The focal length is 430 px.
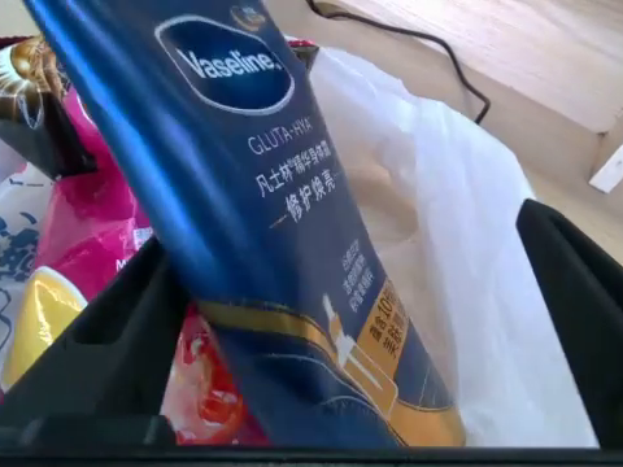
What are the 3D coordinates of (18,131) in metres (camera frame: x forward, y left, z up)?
(0.130, 0.086, 0.030)

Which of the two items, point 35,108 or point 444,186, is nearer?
point 35,108

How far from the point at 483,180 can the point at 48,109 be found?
0.584 feet

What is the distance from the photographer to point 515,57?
1.337 ft

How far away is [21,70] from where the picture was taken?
128 mm

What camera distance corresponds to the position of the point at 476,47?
0.42m

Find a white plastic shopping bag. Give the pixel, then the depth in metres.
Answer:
[441,182], 0.207 metres

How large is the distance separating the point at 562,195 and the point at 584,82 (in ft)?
0.46

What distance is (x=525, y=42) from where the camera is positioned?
394 mm

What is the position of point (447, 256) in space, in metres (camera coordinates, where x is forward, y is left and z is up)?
(0.193, -0.063, -0.011)

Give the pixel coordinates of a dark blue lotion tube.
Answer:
[271, 222]

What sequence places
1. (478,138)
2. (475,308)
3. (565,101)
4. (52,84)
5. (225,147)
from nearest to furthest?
1. (225,147)
2. (52,84)
3. (475,308)
4. (478,138)
5. (565,101)

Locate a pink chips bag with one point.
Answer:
(38, 271)

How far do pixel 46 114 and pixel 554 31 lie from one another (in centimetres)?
41.7

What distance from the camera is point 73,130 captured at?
0.13m

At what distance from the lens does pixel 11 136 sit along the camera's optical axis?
13.5 centimetres

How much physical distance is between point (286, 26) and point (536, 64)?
0.800 feet

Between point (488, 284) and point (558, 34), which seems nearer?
point (488, 284)

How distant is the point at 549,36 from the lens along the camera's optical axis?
1.247 ft

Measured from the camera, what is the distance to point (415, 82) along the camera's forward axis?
1.272 ft
